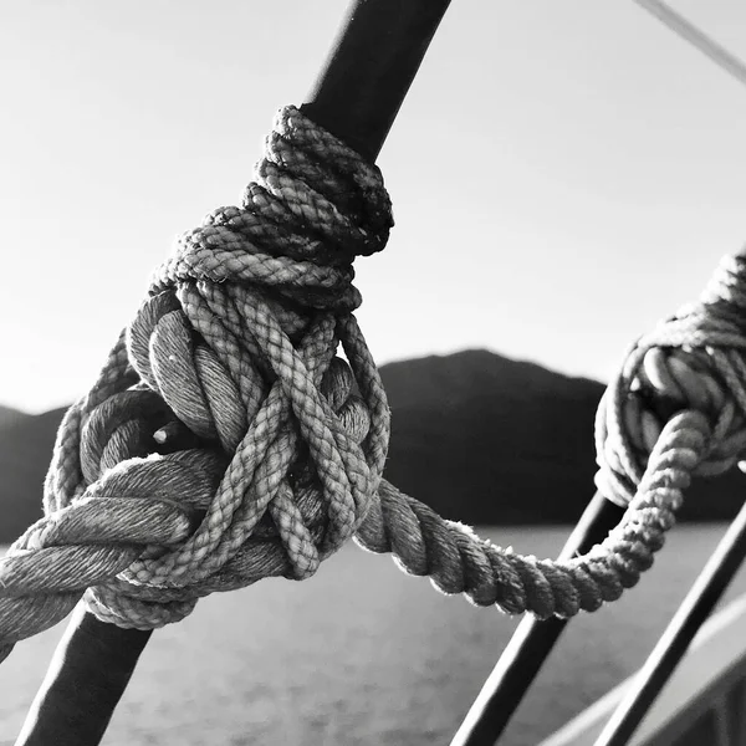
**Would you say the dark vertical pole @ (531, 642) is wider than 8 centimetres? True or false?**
false

